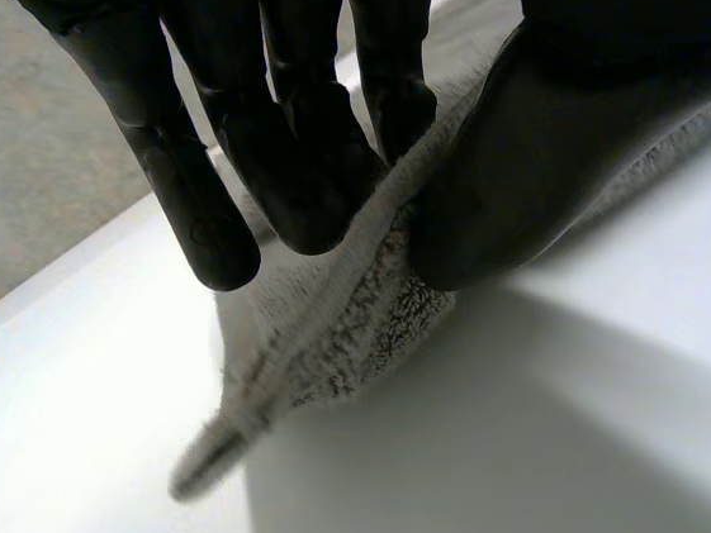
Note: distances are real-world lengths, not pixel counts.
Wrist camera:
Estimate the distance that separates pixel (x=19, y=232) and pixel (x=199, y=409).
0.444 m
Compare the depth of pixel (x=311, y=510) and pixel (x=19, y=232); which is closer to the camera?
pixel (x=311, y=510)
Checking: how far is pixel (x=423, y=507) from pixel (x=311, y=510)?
0.045 m
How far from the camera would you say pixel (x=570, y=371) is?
0.201 m
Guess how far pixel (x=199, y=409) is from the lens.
0.254 m
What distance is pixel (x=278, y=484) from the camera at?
0.207 m
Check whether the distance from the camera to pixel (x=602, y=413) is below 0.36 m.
yes
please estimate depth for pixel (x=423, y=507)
0.181 m
